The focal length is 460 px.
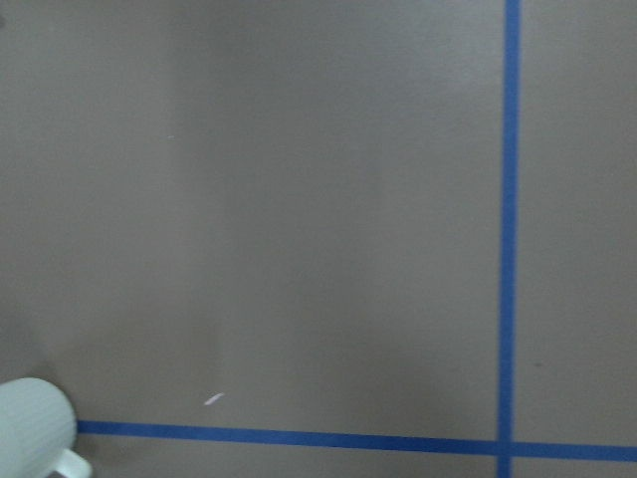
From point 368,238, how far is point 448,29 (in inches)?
6.03

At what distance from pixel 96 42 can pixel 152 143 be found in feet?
0.30

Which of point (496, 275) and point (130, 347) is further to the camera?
point (130, 347)

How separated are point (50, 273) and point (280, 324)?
0.19 meters

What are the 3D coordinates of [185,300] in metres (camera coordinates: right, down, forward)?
(-0.100, 0.047, 0.342)

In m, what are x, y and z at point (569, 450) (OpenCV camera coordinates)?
(0.166, 0.141, 0.303)

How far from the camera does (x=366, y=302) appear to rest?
1.061 feet

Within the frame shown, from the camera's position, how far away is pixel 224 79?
0.34 metres

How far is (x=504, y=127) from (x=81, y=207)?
12.42 inches

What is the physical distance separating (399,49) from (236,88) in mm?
120

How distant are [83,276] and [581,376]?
364 mm

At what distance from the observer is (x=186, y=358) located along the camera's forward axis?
34.2 centimetres

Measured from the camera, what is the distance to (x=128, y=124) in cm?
34.9

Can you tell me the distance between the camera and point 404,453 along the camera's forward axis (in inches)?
12.56

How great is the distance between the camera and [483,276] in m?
0.31

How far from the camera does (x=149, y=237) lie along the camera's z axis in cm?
34.6

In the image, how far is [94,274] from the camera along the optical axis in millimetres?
353

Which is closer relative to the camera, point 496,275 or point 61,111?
point 496,275

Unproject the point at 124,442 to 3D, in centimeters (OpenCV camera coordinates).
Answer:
(-14.8, 15.6, 34.9)

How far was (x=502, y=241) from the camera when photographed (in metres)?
0.31
